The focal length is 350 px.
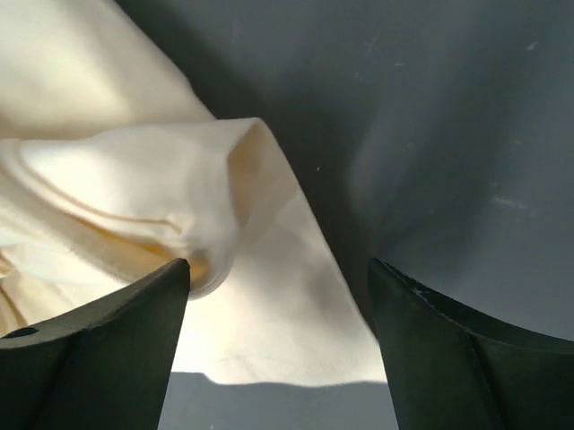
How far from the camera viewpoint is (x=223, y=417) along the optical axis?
255 mm

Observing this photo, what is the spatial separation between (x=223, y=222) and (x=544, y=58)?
122mm

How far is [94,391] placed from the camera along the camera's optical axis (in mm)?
74

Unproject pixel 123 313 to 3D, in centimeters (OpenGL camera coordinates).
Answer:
(-4.1, -2.4, -8.8)

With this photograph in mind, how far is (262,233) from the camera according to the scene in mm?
157

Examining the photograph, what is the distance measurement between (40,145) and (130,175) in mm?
43

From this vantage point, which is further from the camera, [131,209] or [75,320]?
[131,209]

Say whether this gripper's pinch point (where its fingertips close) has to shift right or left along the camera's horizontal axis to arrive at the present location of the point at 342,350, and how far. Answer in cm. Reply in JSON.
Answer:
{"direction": "right", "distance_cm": 3.0}

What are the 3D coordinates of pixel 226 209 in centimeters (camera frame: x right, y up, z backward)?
(-2.4, 0.3, -13.9)

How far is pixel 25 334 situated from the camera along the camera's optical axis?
72 mm

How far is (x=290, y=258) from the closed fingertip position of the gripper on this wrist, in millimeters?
11

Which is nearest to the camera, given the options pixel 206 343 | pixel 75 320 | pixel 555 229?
pixel 75 320

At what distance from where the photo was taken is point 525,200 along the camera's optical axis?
0.13 metres

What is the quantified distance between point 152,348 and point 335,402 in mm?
143

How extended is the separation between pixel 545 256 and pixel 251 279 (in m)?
0.12

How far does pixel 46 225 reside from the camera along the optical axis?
5.75 inches

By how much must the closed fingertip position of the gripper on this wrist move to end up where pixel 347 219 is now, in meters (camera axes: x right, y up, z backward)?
(0.030, 0.020, -0.005)

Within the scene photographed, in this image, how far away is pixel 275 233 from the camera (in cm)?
15.6

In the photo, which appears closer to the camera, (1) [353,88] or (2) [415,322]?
(2) [415,322]

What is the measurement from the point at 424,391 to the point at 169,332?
82 mm

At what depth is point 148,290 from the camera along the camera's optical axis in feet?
0.34

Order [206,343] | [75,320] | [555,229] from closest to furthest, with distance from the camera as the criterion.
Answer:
[75,320] → [555,229] → [206,343]

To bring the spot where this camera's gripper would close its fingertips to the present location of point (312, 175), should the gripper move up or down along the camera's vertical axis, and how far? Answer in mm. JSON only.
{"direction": "up", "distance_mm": 38}

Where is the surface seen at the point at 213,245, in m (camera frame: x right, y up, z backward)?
(-0.030, -0.011, -0.145)

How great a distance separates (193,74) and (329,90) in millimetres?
59

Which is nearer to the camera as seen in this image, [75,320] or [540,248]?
[75,320]

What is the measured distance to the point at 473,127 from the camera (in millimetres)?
122
